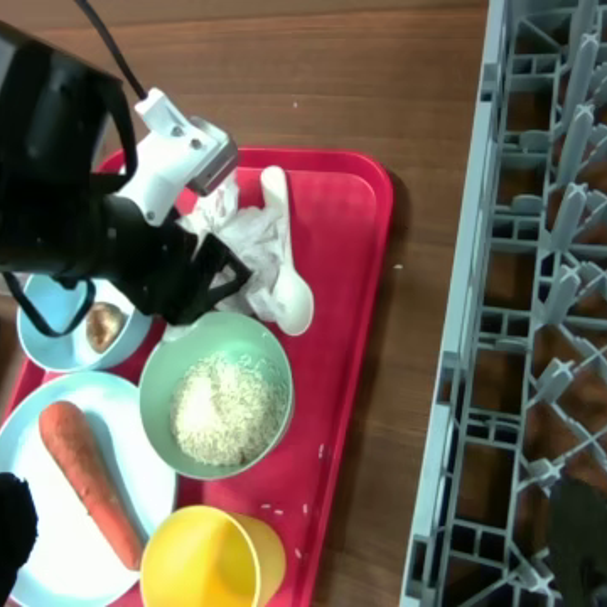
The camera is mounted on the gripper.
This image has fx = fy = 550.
Q1. To push the carrot toward the gripper, which side of it should your hand go on, left or right, as seen from the camera?
(1) right (2) left
A1. 2

Q2. Which half of the frame is the better place to drop a tool that must not touch the carrot, right or left?
(1) left (2) right
A2. 2

